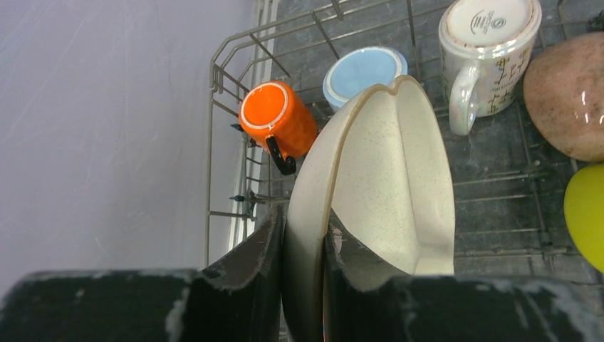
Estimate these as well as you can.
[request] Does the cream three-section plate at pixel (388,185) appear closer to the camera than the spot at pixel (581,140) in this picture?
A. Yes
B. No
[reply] A
